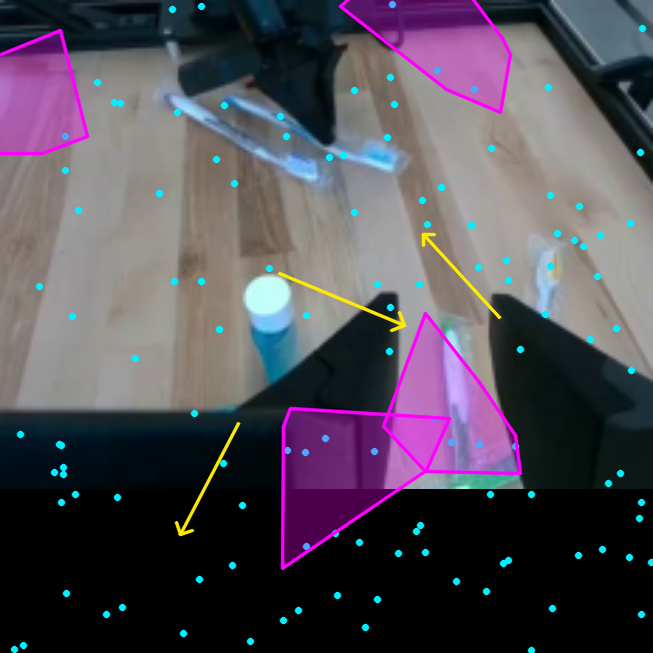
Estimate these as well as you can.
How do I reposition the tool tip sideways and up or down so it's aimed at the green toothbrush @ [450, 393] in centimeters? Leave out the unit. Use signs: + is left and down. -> -2.2, 14.5
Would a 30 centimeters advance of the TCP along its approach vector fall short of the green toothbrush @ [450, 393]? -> no
